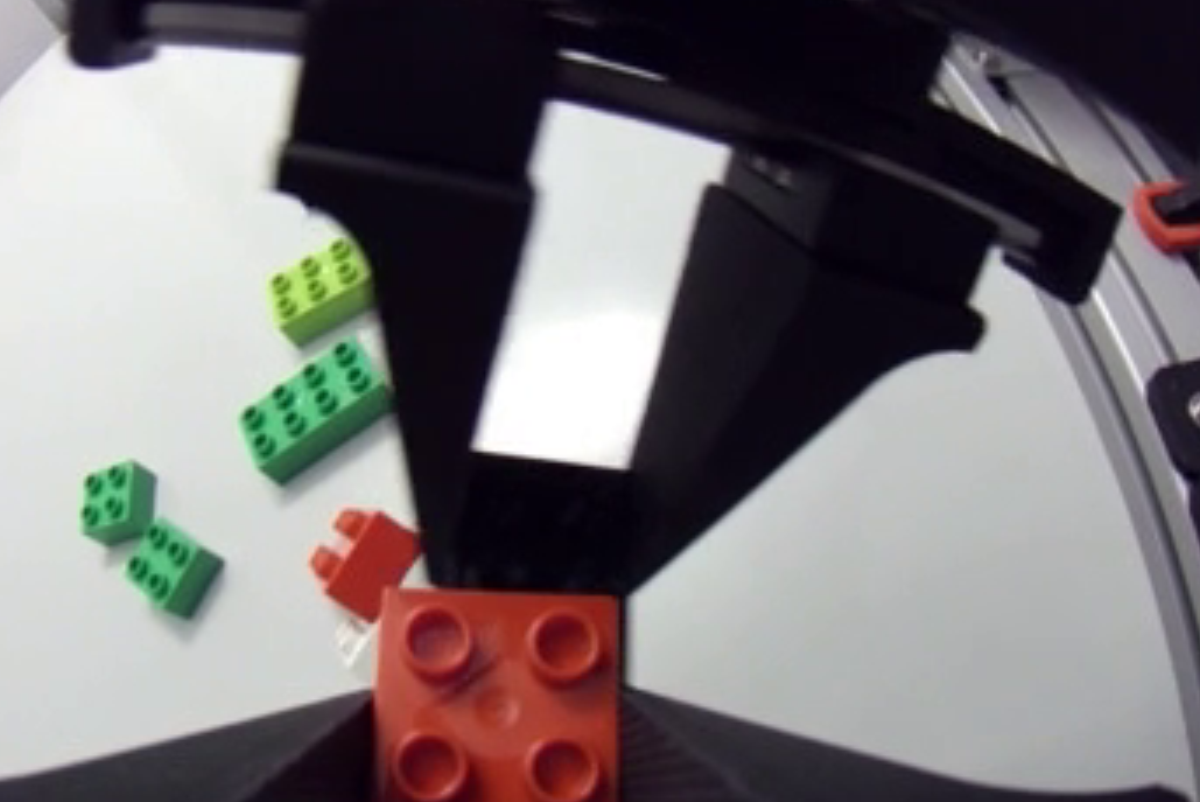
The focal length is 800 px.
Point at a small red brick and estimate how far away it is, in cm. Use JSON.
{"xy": [358, 555], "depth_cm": 24.3}
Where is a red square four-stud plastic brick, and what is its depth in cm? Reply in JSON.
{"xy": [495, 695], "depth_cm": 10.0}
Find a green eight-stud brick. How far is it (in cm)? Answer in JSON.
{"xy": [313, 411], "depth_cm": 32.1}
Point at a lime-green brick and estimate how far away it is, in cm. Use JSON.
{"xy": [323, 285], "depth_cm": 34.5}
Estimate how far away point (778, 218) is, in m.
0.103
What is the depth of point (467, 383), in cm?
10.3
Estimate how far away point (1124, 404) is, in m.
0.209
